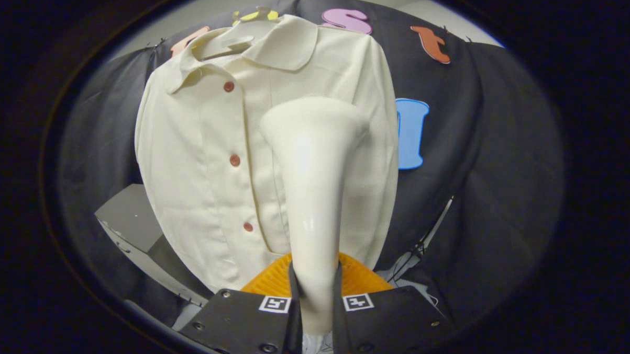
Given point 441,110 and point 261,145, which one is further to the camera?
point 441,110

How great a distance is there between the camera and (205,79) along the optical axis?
13.5cm

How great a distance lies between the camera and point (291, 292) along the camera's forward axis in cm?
7.3

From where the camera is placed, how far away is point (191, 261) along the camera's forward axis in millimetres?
227

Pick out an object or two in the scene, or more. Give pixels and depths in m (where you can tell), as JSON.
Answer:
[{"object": "shirt", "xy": [204, 159], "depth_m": 0.170}, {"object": "black booth wall", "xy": [476, 169]}, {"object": "grey box", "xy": [131, 217]}, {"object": "pale hanger", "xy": [225, 45]}, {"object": "steamer", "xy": [315, 196], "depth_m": 0.101}]

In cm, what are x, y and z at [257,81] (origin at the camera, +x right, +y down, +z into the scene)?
(-5.9, -11.3, 14.4)

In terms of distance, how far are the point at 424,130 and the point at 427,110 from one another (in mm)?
96

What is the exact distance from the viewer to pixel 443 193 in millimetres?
617

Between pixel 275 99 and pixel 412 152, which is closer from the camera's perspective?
pixel 275 99

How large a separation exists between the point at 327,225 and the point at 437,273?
3.826ft

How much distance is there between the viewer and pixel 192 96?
14.2 cm

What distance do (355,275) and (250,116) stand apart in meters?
0.185

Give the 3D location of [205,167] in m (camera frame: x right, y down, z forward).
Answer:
(-0.129, -0.014, 0.173)

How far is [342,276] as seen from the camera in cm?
9.2

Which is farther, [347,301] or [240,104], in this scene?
[240,104]

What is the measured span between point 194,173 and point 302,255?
17.2cm

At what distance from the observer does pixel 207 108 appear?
0.149 meters

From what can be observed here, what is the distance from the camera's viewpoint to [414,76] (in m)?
0.447
